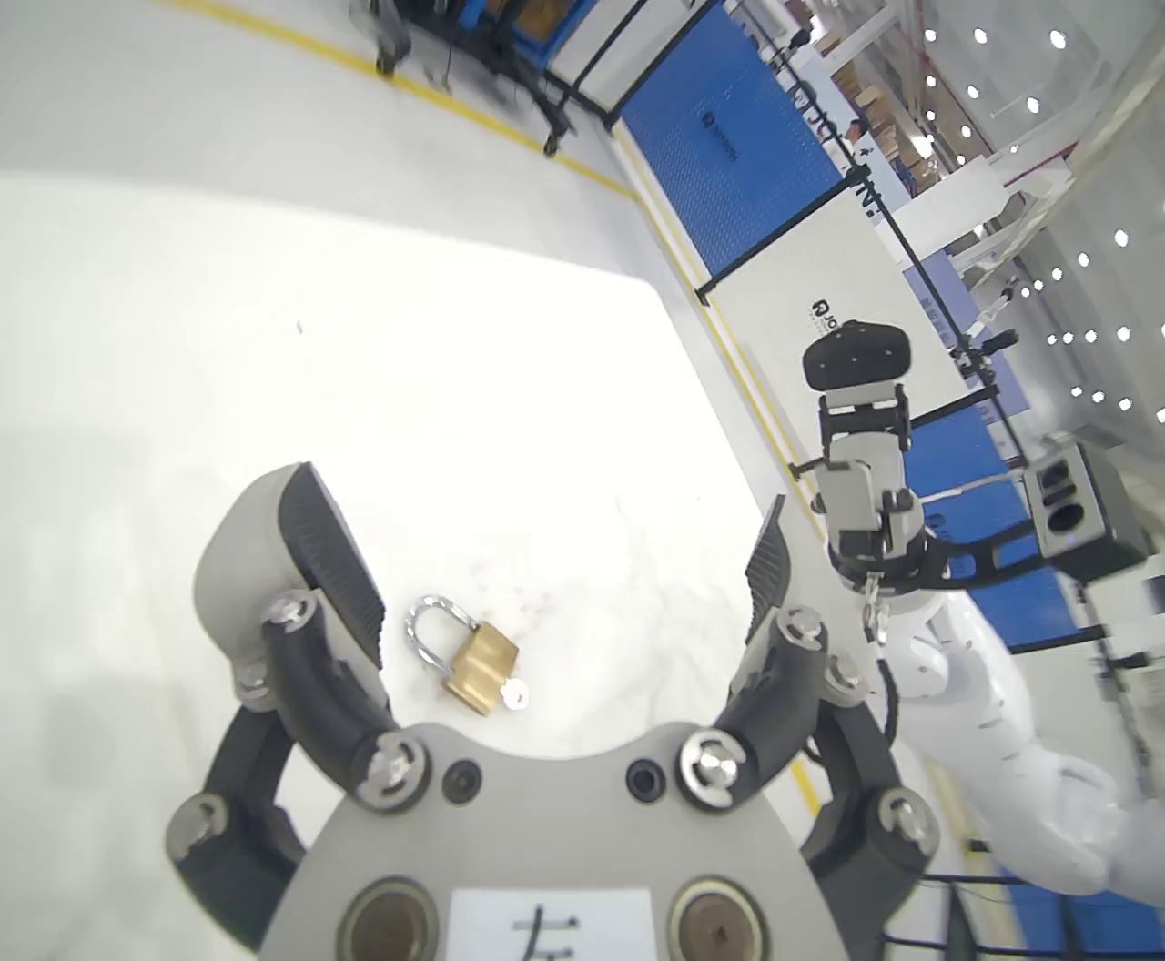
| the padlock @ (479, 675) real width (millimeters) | 43 |
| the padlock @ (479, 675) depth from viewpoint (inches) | 10.3 |
